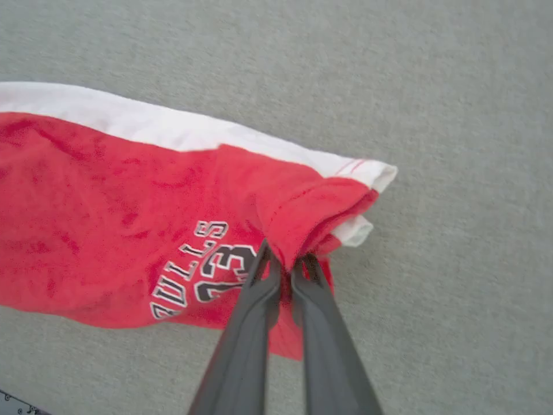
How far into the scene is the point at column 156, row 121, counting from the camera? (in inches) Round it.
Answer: 7 inches
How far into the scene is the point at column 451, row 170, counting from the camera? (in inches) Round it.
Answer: 7 inches
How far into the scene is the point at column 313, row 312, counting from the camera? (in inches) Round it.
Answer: 3 inches
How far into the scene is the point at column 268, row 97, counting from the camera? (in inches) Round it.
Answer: 8 inches
